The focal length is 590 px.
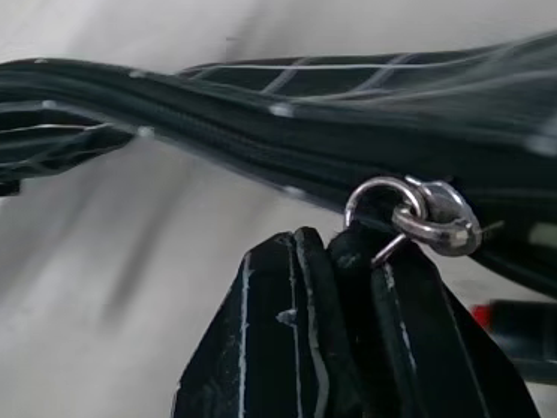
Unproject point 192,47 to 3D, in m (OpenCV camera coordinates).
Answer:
(-0.040, -0.075, 0.271)

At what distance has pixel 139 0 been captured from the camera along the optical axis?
1.045 ft

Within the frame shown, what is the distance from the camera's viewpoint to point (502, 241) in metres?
0.083

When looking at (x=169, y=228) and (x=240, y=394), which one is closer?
(x=240, y=394)

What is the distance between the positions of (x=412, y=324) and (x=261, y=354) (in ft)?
0.059

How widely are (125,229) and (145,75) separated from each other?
0.131 metres

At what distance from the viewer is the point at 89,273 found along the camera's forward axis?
24.4cm

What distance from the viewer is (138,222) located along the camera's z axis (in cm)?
23.9

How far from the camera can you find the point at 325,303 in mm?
73

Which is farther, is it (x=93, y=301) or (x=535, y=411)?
(x=93, y=301)

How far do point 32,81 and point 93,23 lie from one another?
8.35 inches

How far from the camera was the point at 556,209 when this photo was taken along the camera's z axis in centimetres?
7.7

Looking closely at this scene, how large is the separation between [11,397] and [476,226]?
22.2cm

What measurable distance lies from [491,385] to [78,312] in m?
0.204

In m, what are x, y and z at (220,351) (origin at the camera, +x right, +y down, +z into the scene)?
(-0.007, 0.016, 0.068)

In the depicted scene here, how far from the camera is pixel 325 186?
94 millimetres

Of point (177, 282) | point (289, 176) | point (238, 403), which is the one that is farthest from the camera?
point (177, 282)

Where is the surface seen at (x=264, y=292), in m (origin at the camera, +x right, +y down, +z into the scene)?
(-0.002, 0.010, 0.074)

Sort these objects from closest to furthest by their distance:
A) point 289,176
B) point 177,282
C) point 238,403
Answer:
point 238,403 < point 289,176 < point 177,282

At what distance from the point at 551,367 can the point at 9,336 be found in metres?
0.223

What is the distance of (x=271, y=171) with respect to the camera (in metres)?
0.100

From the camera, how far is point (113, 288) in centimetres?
23.2
